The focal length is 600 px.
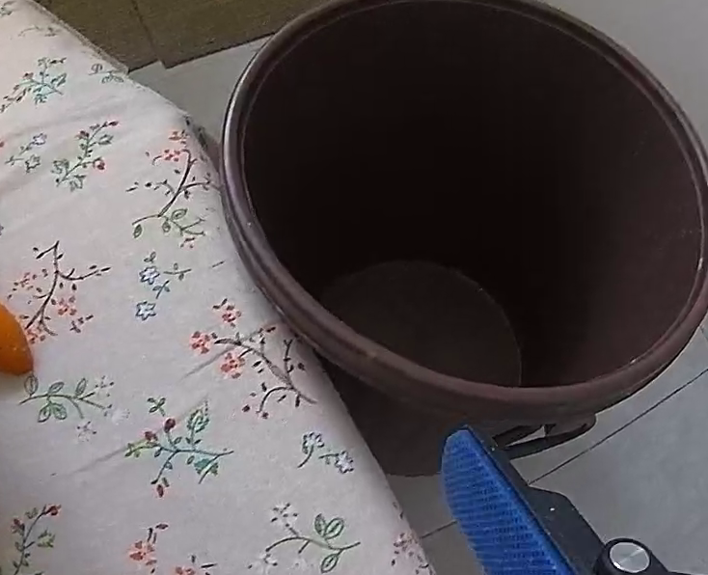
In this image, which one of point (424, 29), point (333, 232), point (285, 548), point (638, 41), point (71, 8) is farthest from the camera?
point (71, 8)

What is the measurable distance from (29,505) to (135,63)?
2.146 feet

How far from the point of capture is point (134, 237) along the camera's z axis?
0.28m

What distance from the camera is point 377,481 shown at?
0.786 ft

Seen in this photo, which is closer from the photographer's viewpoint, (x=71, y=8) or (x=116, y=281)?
(x=116, y=281)

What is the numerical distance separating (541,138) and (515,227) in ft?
0.32

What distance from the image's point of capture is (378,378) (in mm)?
226

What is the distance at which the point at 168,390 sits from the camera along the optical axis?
0.24 metres

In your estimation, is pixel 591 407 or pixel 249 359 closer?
pixel 591 407

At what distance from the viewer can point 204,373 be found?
249 mm

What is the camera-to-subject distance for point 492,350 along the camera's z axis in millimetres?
539

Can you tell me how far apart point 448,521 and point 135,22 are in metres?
0.75

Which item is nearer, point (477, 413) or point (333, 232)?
point (477, 413)

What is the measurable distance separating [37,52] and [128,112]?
0.11 metres

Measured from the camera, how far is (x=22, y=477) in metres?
0.22

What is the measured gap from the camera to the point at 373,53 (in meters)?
0.35

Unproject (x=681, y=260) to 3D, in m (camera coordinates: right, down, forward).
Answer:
(0.177, -0.013, 0.282)

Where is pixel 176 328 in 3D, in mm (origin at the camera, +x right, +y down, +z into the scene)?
(-79, 19, 259)

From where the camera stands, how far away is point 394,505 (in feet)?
0.78

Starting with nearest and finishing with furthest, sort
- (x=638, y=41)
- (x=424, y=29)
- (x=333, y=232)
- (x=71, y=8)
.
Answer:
(x=424, y=29)
(x=333, y=232)
(x=638, y=41)
(x=71, y=8)

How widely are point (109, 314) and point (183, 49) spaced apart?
0.58 metres

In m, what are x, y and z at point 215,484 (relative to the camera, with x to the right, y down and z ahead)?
(-0.053, 0.080, 0.227)

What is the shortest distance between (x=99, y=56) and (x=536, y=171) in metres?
0.33
